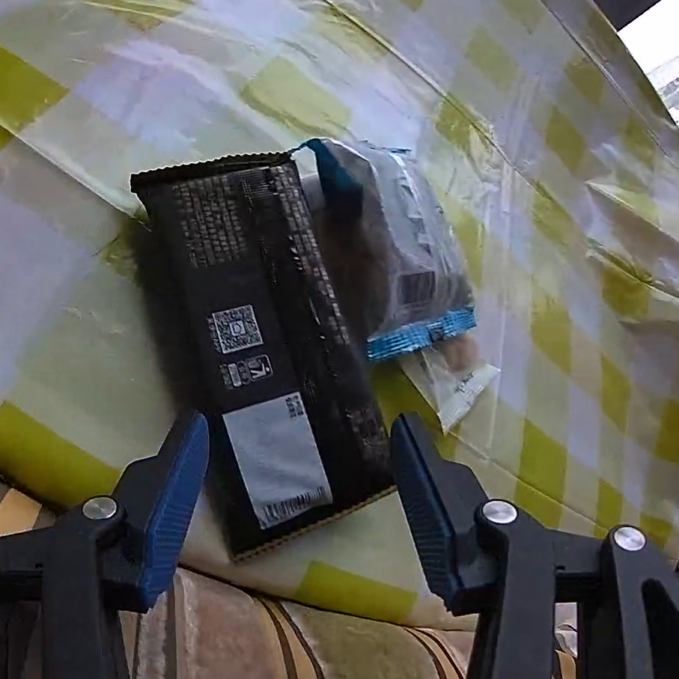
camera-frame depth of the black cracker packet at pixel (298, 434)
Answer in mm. Roughly 141 mm from the viewpoint.
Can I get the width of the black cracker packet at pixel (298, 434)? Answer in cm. Probably around 5.1 cm.
